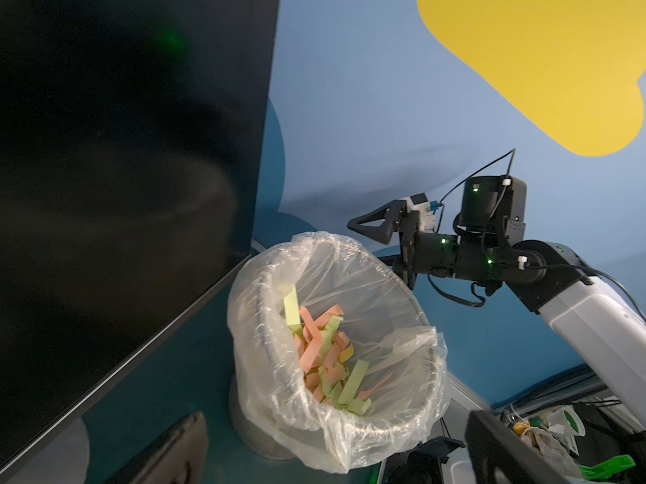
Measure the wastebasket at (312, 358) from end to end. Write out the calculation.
True size: about 26.1 cm
Opposite edges: (237, 390), (423, 313)
Size in pixels = sqrt((423 - 237)^2 + (390 - 313)^2) = 201 px
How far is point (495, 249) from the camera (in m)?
0.327
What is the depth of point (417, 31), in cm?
40.4
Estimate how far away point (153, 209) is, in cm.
18.2
